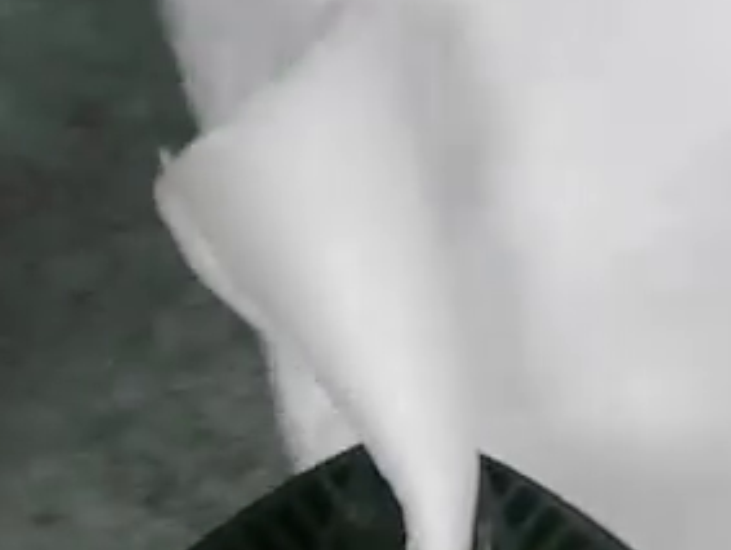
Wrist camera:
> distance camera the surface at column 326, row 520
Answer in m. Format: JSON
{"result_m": 0.113}
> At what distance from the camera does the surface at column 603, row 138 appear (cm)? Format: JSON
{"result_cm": 14.1}
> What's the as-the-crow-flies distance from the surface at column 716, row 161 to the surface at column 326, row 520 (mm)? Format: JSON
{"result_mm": 68}
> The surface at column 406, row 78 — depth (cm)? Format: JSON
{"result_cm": 13.5}
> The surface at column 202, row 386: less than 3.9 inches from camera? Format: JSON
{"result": false}
